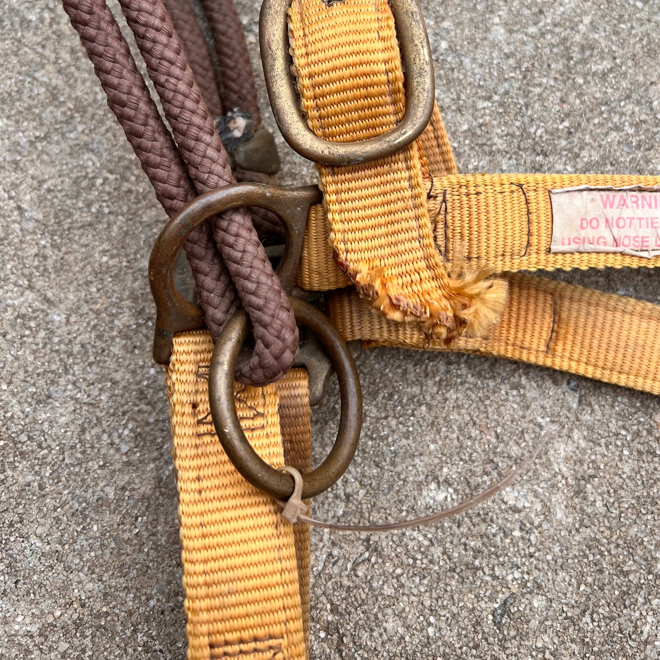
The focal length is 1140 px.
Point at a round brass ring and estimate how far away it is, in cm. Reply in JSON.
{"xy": [232, 416], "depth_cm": 28.1}
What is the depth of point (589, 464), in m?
0.33
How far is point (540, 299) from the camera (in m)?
0.33
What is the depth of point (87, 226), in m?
0.34
